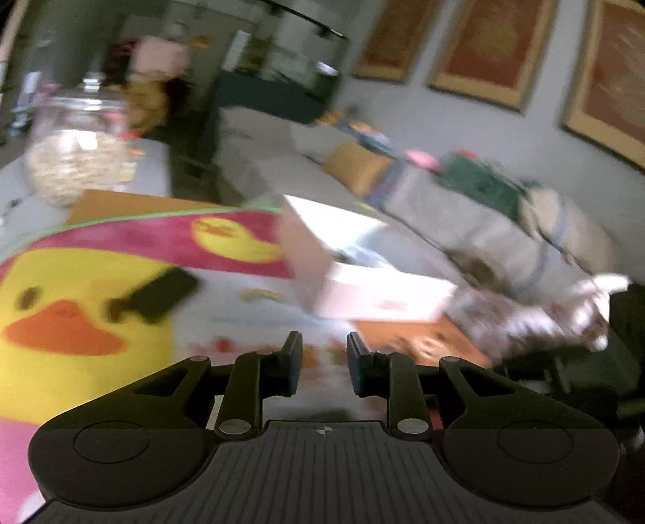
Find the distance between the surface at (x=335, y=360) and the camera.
around 27.2 cm
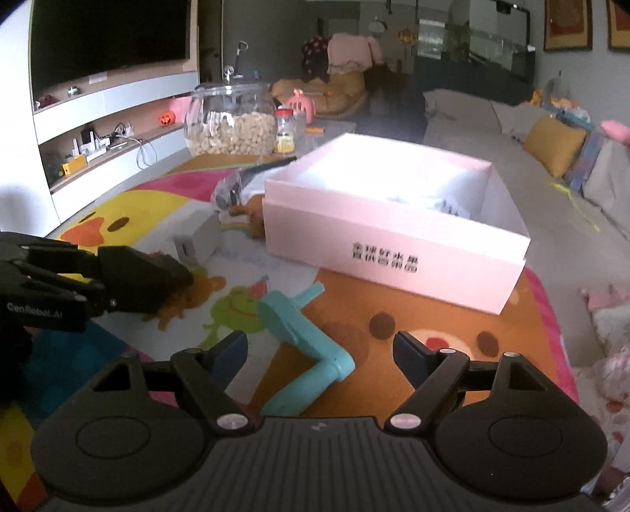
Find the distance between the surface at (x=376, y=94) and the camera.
around 254.2 cm
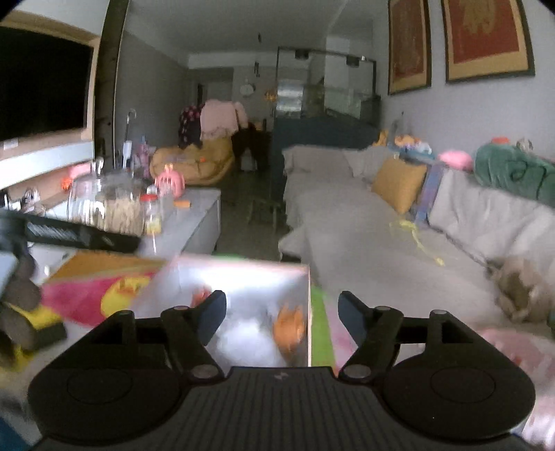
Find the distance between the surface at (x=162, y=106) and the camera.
around 360.9 cm
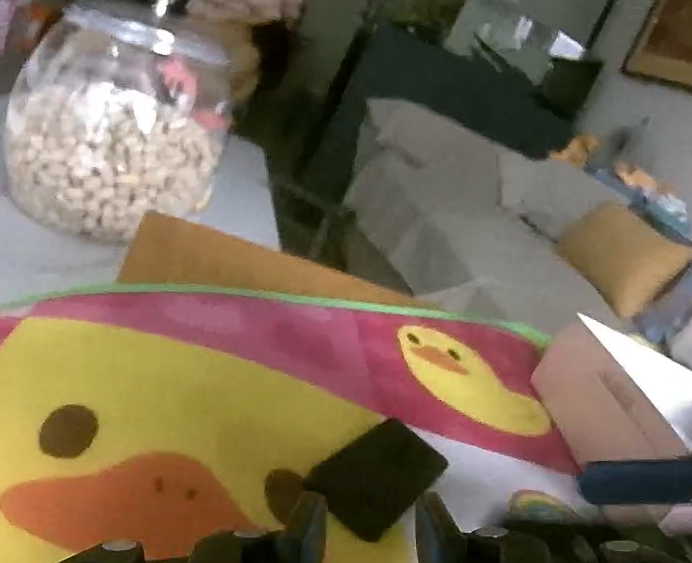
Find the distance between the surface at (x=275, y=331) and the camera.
around 33.8 cm
